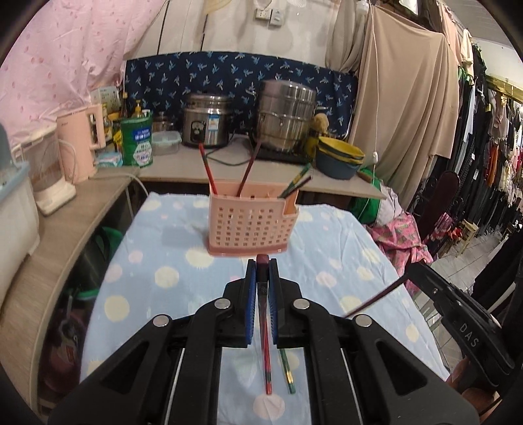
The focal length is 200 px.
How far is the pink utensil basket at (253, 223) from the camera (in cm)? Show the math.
Actual span ≈ 18.2 cm
Edges: (208, 217), (295, 221)
Apparent span = √((295 - 208)² + (221 - 217)²) = 87 px
Distance = focal length · actual span / apparent span = 200 · 18.2 / 87 = 41.8 cm
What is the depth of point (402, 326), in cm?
31.0
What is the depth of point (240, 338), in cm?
6.3
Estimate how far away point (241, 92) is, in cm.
101.6
